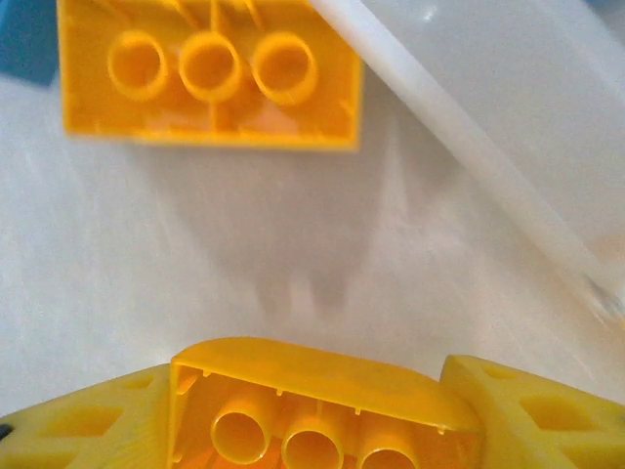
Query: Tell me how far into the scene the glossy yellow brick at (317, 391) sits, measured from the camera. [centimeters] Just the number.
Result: 7.7
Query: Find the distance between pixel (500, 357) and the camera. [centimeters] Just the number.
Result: 10.5
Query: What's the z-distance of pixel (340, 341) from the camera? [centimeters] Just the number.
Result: 10.8
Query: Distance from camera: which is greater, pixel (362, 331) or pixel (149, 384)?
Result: pixel (362, 331)
